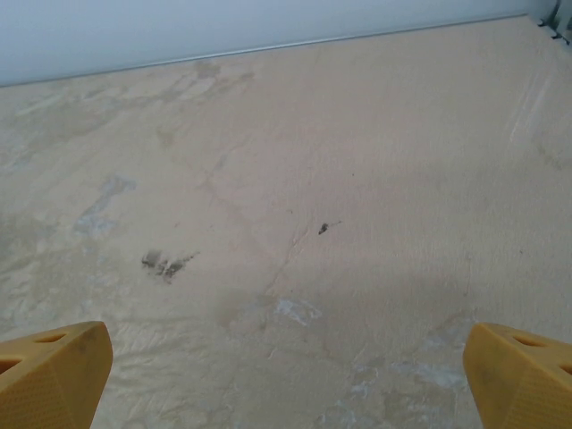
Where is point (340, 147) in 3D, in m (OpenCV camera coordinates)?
(0.042, -0.048, 0.260)

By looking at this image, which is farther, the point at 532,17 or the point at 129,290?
the point at 532,17

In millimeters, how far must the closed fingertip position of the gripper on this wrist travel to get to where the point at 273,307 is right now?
92

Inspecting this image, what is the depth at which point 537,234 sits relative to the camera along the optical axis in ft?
0.625

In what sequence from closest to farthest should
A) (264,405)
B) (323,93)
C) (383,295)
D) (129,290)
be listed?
(264,405)
(383,295)
(129,290)
(323,93)

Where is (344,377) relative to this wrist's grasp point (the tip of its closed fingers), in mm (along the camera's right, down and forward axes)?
(27, 40, 63)

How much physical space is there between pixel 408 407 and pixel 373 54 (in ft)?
1.025

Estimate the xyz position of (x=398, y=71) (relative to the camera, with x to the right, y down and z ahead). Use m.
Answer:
(0.104, -0.129, 0.319)

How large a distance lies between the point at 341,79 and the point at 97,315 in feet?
0.889

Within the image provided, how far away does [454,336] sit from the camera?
0.532 feet

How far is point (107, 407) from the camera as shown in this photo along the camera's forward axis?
0.163m

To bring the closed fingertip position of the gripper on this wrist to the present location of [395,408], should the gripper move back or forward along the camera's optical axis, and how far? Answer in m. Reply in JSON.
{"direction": "forward", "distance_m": 0.053}

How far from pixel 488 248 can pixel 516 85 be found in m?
0.169

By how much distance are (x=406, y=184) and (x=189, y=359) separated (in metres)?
0.164

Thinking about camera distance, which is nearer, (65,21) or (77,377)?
(77,377)

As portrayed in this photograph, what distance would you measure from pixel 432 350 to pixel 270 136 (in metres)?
0.191

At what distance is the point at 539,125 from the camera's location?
24.6 centimetres

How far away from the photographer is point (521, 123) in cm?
25.0

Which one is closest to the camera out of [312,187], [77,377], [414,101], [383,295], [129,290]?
[77,377]

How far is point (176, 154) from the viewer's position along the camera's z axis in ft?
0.931

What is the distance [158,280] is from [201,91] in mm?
210

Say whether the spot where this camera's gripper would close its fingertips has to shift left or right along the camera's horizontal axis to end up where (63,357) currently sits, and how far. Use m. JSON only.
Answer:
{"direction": "left", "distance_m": 0.049}

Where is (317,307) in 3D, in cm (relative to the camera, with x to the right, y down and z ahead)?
(1.7, 4.9, 18.1)

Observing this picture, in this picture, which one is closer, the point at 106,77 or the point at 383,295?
the point at 383,295

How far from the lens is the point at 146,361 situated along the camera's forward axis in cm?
17.5

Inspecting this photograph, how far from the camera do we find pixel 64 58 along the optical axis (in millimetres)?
492

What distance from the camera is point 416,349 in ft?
0.527
